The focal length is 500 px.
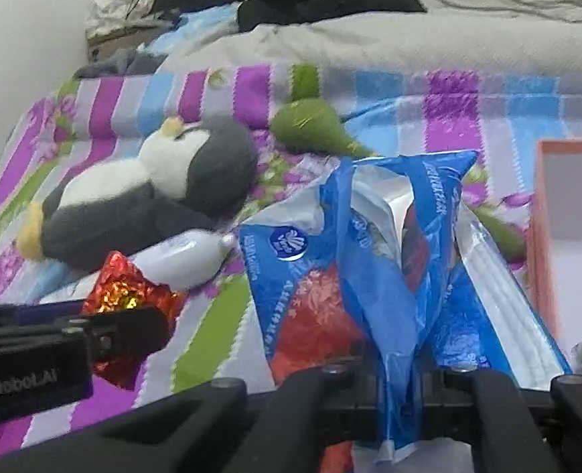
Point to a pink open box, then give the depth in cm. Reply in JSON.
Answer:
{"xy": [544, 241], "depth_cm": 30.2}

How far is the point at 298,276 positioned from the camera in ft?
0.583

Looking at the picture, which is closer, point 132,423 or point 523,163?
point 132,423

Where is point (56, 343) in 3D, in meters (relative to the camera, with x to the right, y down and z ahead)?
(-0.067, 0.029, 0.127)

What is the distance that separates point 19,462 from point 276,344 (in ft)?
0.392

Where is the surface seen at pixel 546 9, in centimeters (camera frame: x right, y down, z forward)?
(50.8, -47.6, 85.1)

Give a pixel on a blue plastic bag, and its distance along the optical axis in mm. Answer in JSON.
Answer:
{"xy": [377, 254], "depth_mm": 139}

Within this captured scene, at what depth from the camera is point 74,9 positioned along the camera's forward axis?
1.710 m

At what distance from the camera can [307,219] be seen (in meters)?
0.183

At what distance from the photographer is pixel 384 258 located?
0.137 metres

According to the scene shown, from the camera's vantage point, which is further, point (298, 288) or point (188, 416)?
point (298, 288)

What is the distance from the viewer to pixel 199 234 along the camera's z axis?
541 mm

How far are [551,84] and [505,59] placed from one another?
0.080 m

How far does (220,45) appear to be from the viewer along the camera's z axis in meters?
0.887

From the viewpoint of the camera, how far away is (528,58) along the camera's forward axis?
65.4 cm

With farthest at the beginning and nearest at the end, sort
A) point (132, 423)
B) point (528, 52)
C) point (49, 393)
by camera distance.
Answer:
point (528, 52) > point (49, 393) > point (132, 423)

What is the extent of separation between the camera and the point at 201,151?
0.582 metres

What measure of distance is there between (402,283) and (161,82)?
2.758 ft

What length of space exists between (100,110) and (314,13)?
1.643 ft
